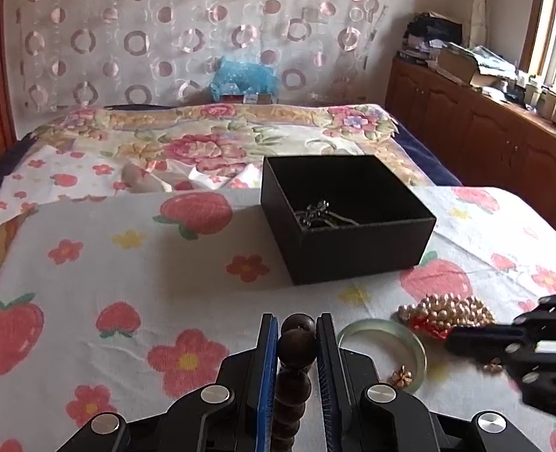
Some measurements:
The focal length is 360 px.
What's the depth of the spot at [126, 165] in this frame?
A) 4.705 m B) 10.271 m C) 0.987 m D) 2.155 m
C
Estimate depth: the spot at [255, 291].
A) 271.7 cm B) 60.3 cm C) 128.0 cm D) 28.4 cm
D
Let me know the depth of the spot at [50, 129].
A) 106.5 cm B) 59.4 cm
A
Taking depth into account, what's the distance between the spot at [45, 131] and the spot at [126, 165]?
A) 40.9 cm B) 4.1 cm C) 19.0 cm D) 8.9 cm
A
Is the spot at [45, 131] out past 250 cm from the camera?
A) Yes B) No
B
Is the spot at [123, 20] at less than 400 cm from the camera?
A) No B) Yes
B
